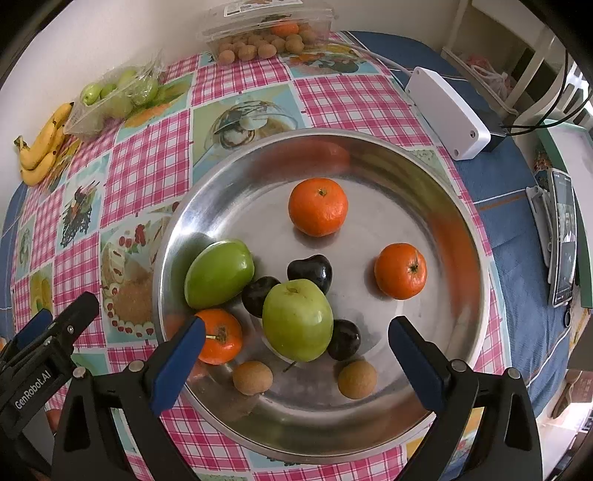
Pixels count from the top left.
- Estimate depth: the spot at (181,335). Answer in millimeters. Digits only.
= 84
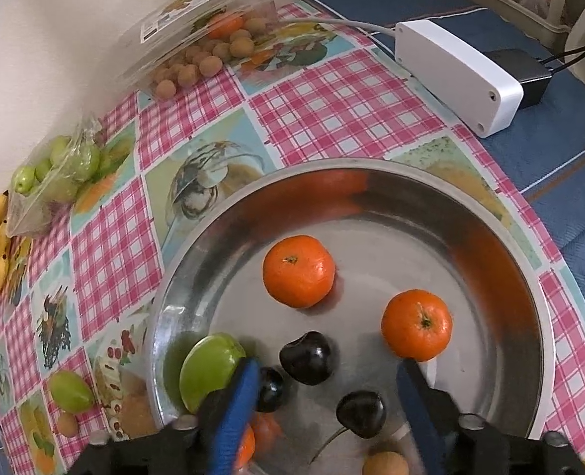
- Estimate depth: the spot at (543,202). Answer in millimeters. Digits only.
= 157
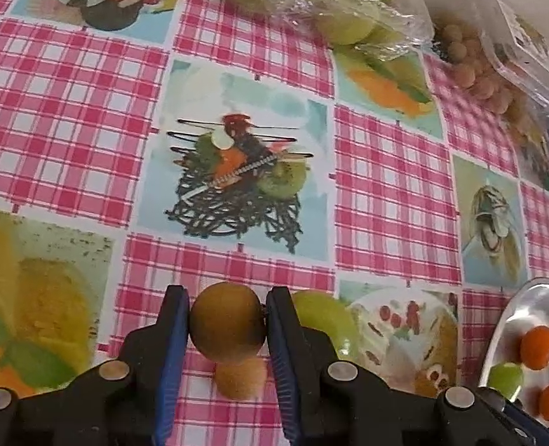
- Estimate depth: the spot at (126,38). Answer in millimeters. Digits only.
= 222
